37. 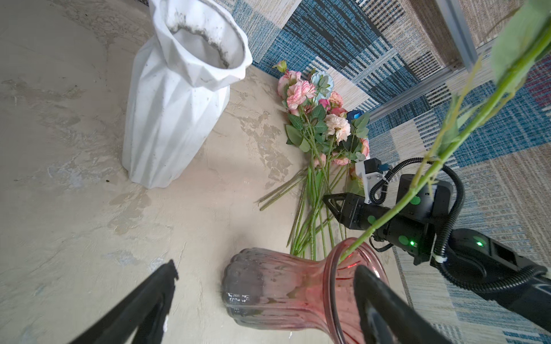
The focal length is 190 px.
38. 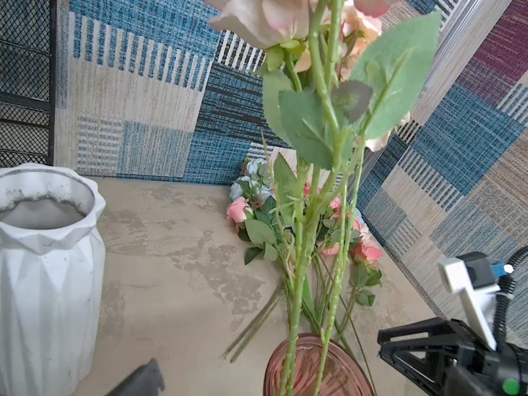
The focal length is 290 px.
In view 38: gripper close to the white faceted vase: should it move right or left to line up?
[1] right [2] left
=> 2
